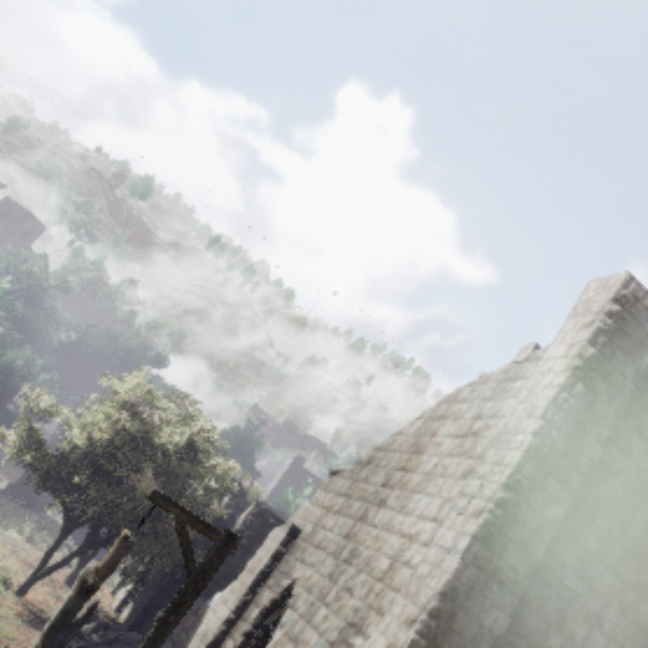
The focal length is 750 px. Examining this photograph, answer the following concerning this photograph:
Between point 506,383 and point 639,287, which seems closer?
point 639,287

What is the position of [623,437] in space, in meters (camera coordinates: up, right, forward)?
(-2.11, 5.59, 12.93)

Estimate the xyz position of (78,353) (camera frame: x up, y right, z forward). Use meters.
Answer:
(-2.74, -19.66, 69.63)

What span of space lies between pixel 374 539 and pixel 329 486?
5.18 meters

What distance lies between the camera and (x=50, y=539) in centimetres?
4085

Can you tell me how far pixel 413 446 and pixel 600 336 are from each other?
20.5ft

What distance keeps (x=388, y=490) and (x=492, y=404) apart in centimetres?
356

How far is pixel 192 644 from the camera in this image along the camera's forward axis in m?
20.4

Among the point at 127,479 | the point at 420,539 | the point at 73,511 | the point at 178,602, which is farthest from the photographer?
the point at 73,511

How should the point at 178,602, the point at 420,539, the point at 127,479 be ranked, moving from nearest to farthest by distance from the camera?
1. the point at 178,602
2. the point at 420,539
3. the point at 127,479

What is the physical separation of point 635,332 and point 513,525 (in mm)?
4237

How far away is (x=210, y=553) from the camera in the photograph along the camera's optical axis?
39.7 feet

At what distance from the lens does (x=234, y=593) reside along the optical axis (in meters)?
20.4

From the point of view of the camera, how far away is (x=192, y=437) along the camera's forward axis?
27.6 meters

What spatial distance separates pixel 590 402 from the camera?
40.7 ft

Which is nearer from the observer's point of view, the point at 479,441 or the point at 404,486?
the point at 479,441

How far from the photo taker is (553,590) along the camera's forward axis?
12.2 meters

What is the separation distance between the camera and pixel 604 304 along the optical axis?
1288 centimetres

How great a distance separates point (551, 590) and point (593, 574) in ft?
2.93

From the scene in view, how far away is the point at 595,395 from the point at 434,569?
13.4 feet

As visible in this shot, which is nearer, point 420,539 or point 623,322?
point 623,322

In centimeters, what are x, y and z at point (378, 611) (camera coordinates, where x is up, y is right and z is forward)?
(-520, 107, 1329)

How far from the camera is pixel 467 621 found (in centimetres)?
1134
